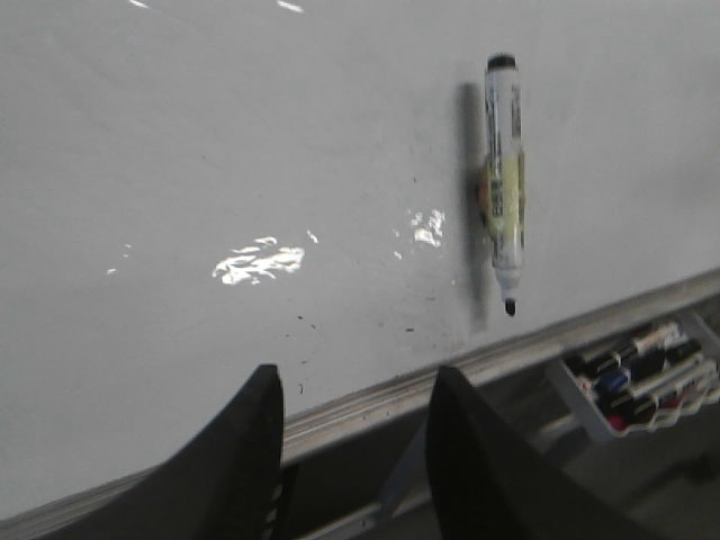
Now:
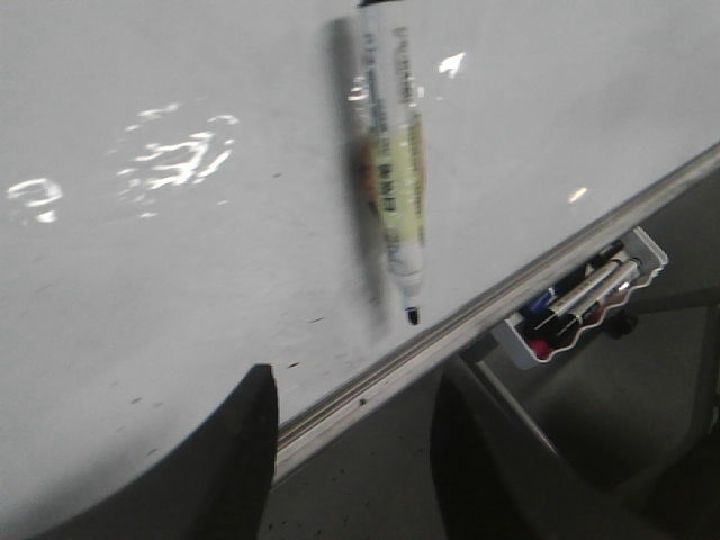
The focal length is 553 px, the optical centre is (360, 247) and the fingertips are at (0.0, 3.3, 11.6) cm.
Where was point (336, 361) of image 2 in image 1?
[442, 339]
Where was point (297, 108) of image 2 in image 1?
[433, 136]
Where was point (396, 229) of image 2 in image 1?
[501, 230]
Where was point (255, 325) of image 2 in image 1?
[387, 288]
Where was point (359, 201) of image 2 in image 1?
[470, 215]
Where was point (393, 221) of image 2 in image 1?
[499, 224]
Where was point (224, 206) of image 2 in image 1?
[377, 192]
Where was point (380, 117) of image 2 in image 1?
[496, 145]
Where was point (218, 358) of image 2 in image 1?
[358, 304]
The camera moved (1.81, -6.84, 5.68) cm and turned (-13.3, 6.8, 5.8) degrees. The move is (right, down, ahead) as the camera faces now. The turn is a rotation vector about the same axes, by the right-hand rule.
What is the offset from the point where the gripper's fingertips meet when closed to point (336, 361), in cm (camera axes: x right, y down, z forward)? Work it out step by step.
Same point in image 1: (442, 339)
Lens distortion: small
With the camera's turn undone = (442, 339) rotated by (13.3, -6.8, -5.8) degrees = (377, 204)
Parallax in y = 204 - 361 = -157 px
Pixels from centre = 204 - 247 = -43 px
Depth = (focal length * move down - pixels from centre * move ahead) / parallax = (553 * (-6.84) - (-43) * 5.68) / (-157) = (-3782.52 - (-244.24)) / (-157) = -3538.28 / (-157) = 22.5 cm
Right of the camera = (x - centre x) * depth / focal length = (336 - 360) * 22.5 / 553 = -1.0 cm
Down from the camera = (y - centre y) * depth / focal length = (361 - 247) * 22.5 / 553 = 4.6 cm
From the fingertips = (right, down, depth) - fingertips = (-1.0, 4.6, 22.5) - (0.0, 3.3, 11.6) = (-1.0, 1.3, 10.9) cm
Would closing now pinch that exact spot? no
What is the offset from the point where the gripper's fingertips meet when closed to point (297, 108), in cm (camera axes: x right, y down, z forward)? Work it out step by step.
Same point in image 1: (433, 136)
Lens distortion: small
With the camera's turn undone = (433, 136) rotated by (13.3, -6.8, -5.8) degrees = (351, -9)
Parallax in y = -9 - 108 = -117 px
Pixels from centre = -9 - 247 = -256 px
Depth = (focal length * move down - pixels from centre * move ahead) / parallax = (553 * (-6.84) - (-256) * 5.68) / (-117) = (-3782.52 - (-1454.08)) / (-117) = -2328.44 / (-117) = 19.9 cm
Right of the camera = (x - centre x) * depth / focal length = (297 - 360) * 19.9 / 553 = -2.3 cm
Down from the camera = (y - centre y) * depth / focal length = (108 - 247) * 19.9 / 553 = -5.0 cm
From the fingertips = (right, down, depth) - fingertips = (-2.3, -5.0, 19.9) - (0.0, 3.3, 11.6) = (-2.3, -8.3, 8.3) cm
Would closing now pinch that exact spot? no
